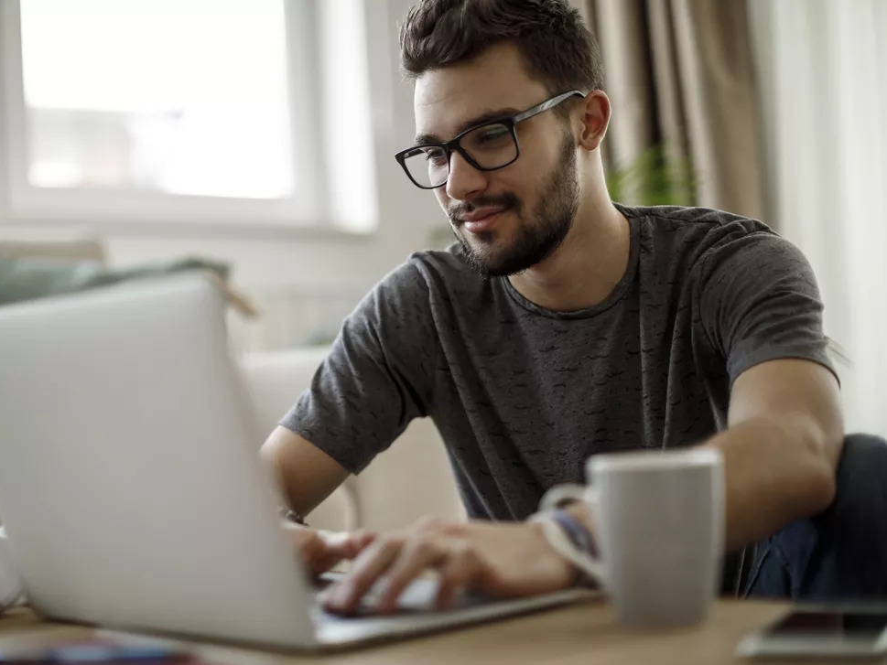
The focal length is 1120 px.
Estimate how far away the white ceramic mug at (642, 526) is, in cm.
64.2
